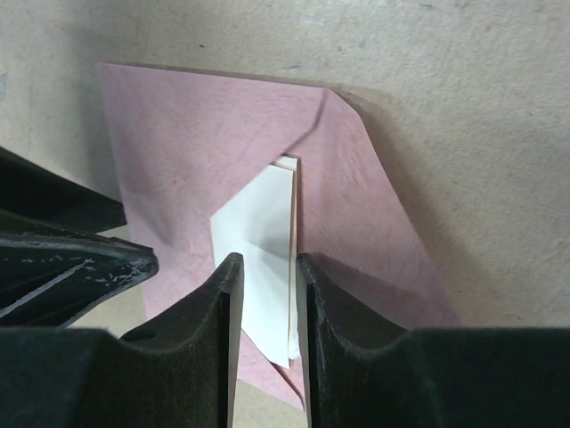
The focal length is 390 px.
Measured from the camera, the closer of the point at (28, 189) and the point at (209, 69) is the point at (209, 69).
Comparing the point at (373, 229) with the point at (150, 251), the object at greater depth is the point at (150, 251).
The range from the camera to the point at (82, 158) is 20 centimeters.
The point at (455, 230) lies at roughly 12 centimeters from the camera.
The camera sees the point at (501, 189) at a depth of 11 centimeters.
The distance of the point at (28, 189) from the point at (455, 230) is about 17 centimeters.
